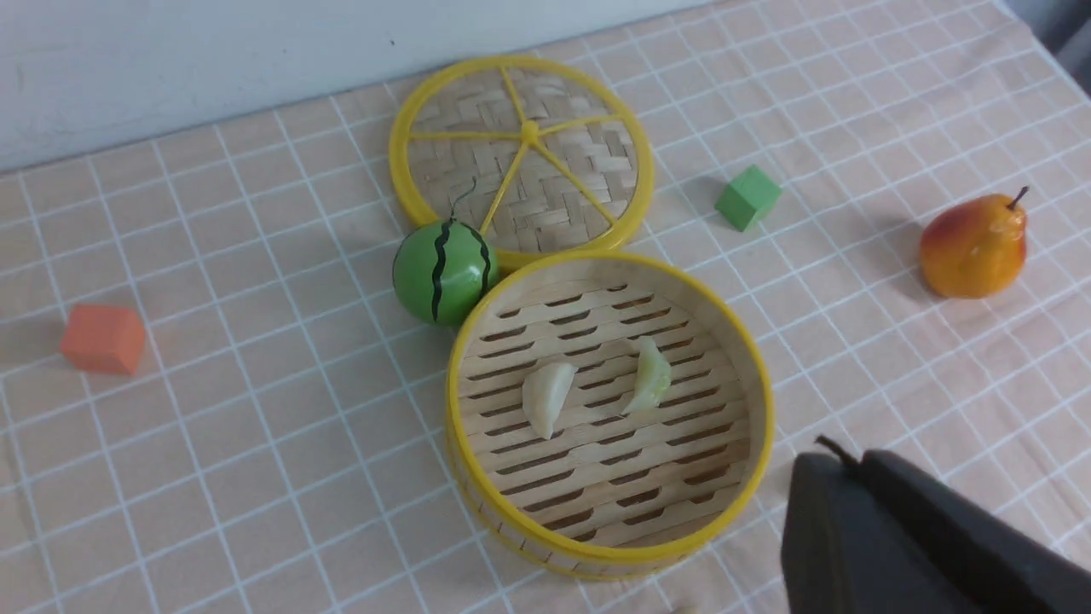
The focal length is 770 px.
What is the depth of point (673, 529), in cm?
49.1
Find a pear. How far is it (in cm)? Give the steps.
Location: (974, 247)
Edges: (973, 199), (973, 298)
Apparent size = 298 − 199 = 99 px
Physical size ≈ 8.0 cm
Distance = focal length × physical size / apparent size = 770 × 8.0 / 99 = 62.2 cm
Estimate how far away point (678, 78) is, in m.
0.735
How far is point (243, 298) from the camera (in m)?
0.574
